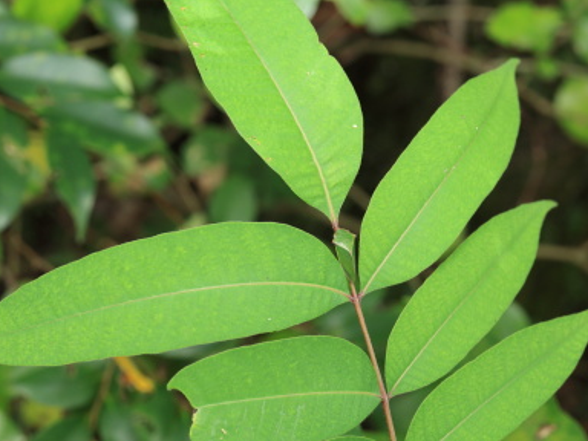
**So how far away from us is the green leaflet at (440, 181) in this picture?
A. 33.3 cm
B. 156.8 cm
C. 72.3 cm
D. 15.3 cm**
A

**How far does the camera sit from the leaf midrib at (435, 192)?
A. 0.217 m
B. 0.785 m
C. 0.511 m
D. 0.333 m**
D

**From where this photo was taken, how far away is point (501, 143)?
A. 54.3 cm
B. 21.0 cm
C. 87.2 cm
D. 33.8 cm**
D

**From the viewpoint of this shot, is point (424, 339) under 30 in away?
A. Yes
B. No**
A

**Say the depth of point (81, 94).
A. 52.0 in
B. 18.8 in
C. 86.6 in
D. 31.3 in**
B

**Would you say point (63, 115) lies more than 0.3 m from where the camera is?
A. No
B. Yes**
B

